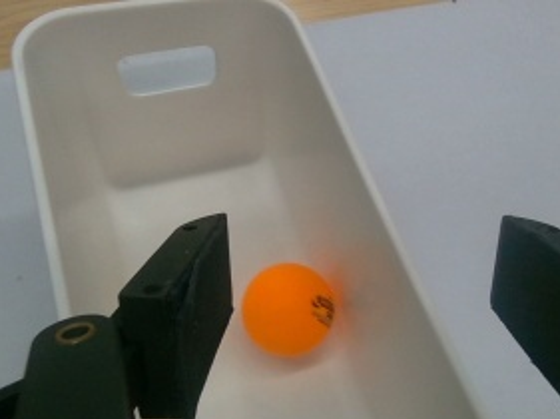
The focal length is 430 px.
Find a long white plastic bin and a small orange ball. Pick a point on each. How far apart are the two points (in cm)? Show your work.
Long white plastic bin: at (144, 128), depth ≈ 20.8 cm
Small orange ball: at (289, 308), depth ≈ 19.0 cm
Offset in the image plane ≈ 11.0 cm
Depth offset = 20.8 - 19.0 = 1.8 cm
Total distance = √(offset in the image plane² + depth offset²) = √(11.0² + 1.8²) = 11.1 cm
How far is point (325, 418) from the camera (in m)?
0.202
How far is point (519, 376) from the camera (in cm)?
22.2
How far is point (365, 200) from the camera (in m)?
0.144
